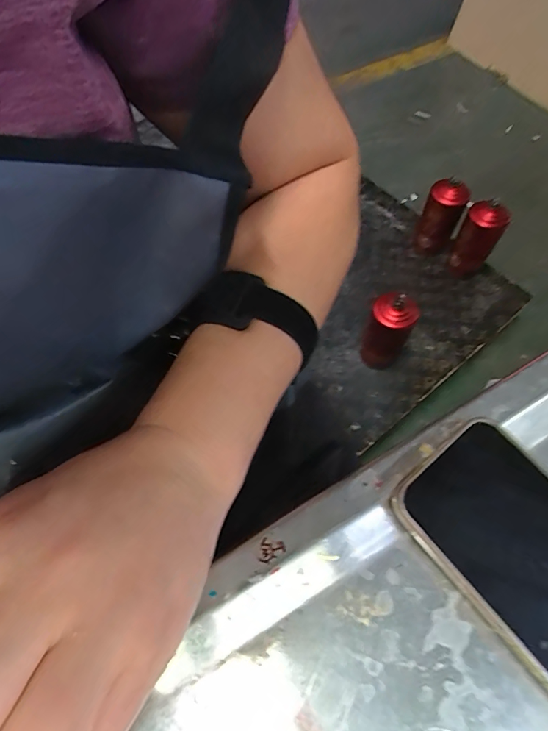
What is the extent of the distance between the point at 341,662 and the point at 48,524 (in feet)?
0.494

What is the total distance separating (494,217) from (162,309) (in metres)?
0.831

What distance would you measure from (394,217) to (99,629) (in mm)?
1098

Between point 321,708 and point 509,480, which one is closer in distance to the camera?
point 321,708

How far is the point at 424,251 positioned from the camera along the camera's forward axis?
97.7 centimetres

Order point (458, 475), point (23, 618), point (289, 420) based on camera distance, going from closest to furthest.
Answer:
point (23, 618), point (458, 475), point (289, 420)

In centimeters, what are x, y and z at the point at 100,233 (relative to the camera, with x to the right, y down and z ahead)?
(-6.9, -5.2, 16.3)

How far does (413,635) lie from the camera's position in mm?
196

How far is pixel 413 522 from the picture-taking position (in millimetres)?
205

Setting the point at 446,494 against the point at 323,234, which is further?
the point at 323,234

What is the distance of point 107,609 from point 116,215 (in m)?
0.137

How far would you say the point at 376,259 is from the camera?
1.012 metres

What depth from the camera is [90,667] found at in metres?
0.106

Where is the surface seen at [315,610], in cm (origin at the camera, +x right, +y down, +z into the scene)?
(2.0, 11.8, 19.9)

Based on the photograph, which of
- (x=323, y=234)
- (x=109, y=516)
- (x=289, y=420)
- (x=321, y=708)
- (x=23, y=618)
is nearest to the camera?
(x=23, y=618)

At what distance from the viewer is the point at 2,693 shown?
0.094 meters

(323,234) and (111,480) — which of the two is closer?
(111,480)

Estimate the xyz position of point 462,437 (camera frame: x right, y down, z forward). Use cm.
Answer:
(10.1, 3.8, 22.1)

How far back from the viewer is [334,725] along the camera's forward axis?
0.181m

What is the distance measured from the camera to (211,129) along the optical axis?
0.182 meters

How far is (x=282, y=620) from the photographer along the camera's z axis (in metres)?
0.197

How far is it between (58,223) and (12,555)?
4.36 inches

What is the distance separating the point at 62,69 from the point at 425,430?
0.738ft
